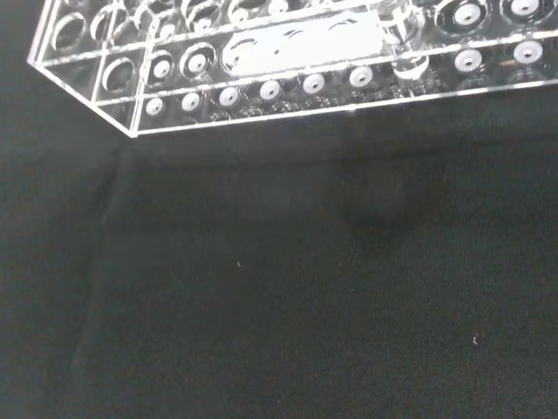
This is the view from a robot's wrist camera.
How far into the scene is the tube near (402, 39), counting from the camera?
It's roughly 8.6 inches from the lens.

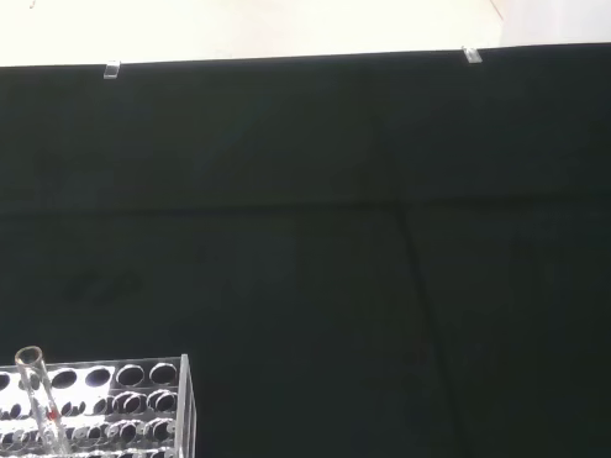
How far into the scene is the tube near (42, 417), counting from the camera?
It's roughly 19.4 inches from the lens.

